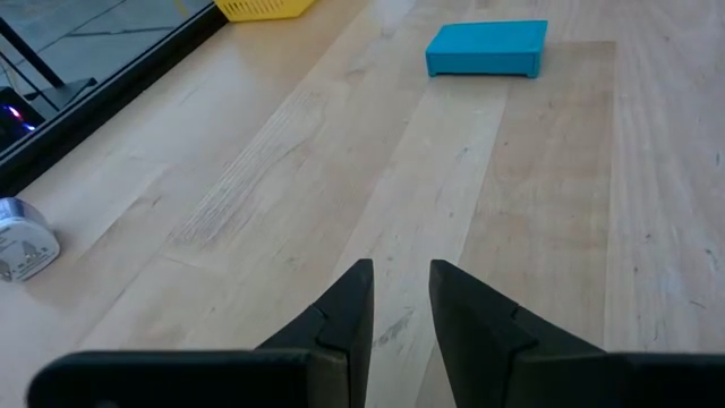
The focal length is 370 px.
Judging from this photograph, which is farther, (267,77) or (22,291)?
(267,77)

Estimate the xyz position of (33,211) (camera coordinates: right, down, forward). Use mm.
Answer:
(-182, 2, 199)

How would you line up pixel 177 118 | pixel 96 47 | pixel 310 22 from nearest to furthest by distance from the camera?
pixel 177 118
pixel 310 22
pixel 96 47

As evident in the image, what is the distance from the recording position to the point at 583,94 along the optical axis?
0.18 meters

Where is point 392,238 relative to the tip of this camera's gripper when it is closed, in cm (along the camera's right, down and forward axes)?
(0.1, -0.6, 4.1)

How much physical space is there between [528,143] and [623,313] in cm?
8.4

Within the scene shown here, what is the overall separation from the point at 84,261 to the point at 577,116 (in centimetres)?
25.6

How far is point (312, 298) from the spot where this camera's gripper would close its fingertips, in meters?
0.05

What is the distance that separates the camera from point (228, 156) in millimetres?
219

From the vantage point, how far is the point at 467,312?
0.248 feet

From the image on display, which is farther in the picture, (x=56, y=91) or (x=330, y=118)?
(x=56, y=91)

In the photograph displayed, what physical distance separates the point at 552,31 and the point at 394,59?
98 millimetres

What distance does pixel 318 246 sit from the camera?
0.16 meters

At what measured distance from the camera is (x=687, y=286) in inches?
4.42

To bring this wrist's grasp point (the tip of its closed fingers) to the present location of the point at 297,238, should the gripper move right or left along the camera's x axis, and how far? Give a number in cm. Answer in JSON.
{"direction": "left", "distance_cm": 4.0}

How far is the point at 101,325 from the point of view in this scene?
15.7 centimetres

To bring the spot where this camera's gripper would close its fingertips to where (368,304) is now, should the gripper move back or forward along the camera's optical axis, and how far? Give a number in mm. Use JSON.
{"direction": "back", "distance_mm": 25}

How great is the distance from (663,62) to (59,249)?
0.33 m

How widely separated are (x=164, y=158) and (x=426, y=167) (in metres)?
0.17

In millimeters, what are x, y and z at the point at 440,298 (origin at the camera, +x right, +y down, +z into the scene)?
(19, 23, 94)

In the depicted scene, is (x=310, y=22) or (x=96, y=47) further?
(x=96, y=47)

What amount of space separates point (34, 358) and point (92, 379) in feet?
0.56

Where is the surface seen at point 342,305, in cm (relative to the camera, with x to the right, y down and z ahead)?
(-0.5, 2.0, 7.5)

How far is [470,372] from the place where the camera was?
7.5 cm

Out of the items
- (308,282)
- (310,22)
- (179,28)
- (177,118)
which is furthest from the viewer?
(179,28)

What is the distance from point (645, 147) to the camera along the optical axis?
0.493ft

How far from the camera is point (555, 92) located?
0.19m
